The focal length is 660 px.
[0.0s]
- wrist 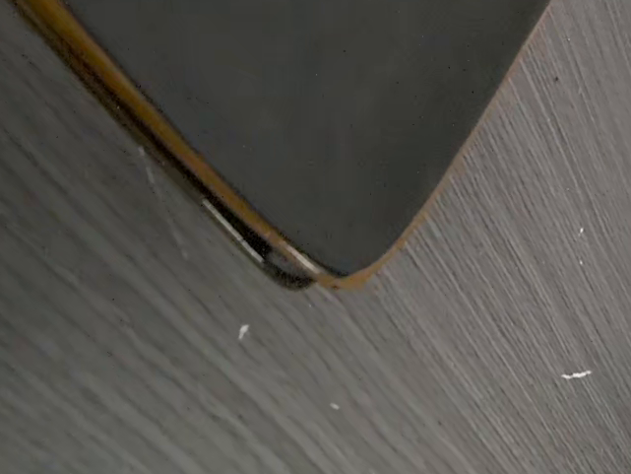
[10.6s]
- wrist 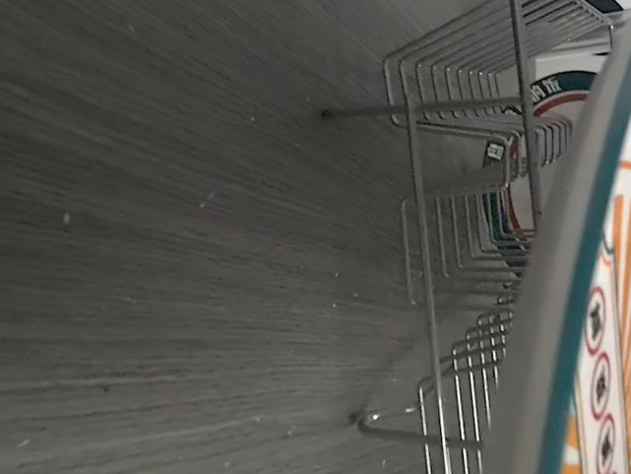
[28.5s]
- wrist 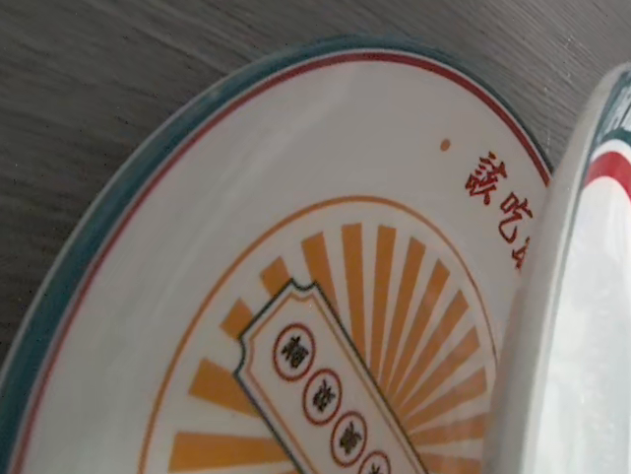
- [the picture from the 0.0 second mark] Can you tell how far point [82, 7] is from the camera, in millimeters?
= 103
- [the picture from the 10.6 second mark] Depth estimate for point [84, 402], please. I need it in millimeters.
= 220
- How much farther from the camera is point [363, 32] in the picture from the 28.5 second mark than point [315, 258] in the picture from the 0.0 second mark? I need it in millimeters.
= 71
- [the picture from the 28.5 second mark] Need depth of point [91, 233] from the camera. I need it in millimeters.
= 120
